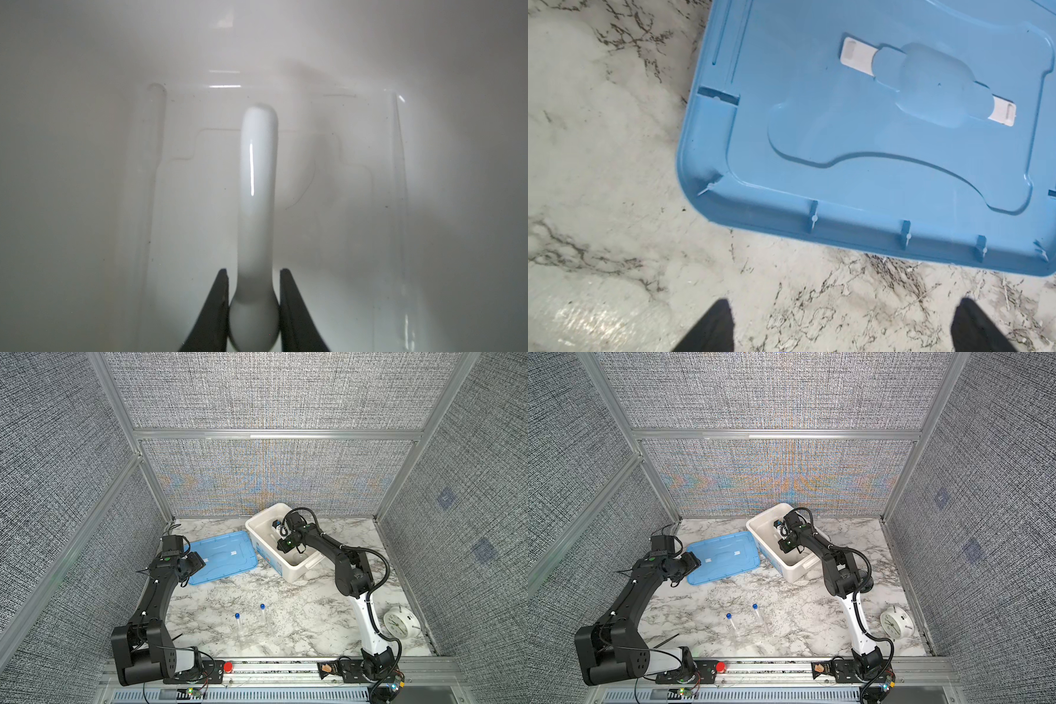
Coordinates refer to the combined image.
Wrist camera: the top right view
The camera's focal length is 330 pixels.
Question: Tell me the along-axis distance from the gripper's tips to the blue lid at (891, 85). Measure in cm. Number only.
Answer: 17.0

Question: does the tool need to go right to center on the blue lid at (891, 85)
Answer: Yes

